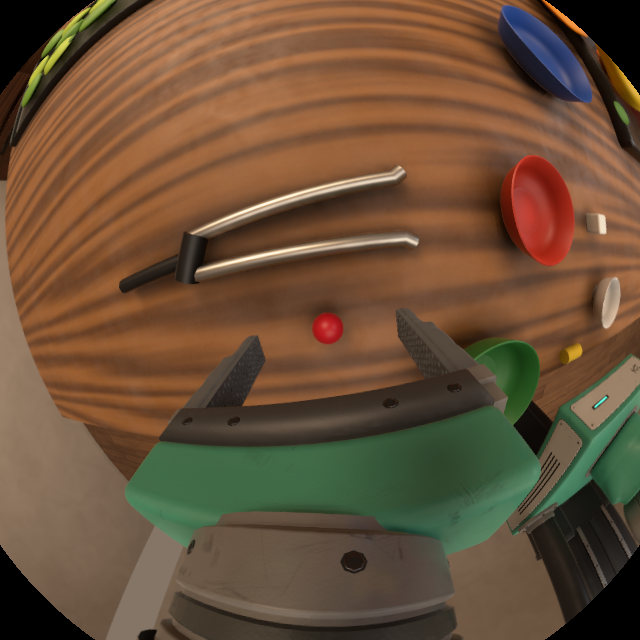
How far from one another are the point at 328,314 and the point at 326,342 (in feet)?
0.083

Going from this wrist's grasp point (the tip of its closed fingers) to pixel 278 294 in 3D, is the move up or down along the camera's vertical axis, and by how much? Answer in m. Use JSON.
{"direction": "up", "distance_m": 0.038}

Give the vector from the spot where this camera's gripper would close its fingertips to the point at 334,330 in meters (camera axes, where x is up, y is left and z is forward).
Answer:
(0.004, -0.006, 0.020)

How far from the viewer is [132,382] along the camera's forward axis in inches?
10.95

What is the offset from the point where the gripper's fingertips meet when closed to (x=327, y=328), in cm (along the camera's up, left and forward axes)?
(0.6, 0.0, 1.9)

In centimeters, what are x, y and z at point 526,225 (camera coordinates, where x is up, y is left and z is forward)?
(10.7, -23.3, 17.9)

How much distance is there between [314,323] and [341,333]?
0.026 meters

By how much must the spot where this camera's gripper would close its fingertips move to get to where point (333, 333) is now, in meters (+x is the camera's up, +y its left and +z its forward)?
(0.001, -0.006, 0.020)

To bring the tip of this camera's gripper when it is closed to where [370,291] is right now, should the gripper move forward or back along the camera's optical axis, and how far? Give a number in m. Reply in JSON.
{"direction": "forward", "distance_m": 0.036}

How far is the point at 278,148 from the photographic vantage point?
17.9cm

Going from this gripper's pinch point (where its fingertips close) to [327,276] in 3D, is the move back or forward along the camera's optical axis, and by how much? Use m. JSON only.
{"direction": "forward", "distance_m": 0.033}

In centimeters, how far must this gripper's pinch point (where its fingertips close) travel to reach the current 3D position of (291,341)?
6.7

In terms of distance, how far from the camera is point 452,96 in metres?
0.143

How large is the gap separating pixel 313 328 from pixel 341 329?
0.083 feet

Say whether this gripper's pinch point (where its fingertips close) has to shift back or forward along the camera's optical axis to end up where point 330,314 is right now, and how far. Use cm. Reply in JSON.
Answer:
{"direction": "forward", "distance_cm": 2.7}

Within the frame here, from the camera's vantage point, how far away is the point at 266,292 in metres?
0.225

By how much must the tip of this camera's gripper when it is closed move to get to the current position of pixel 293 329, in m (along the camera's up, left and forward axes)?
(0.003, 0.033, 0.052)

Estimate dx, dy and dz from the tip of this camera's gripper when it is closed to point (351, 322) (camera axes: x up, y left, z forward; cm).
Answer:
(1.1, -2.5, 4.7)

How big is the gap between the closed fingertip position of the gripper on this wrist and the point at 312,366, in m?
0.076

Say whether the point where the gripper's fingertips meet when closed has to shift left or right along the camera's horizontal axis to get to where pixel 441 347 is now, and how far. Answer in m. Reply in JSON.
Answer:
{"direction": "right", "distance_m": 0.054}
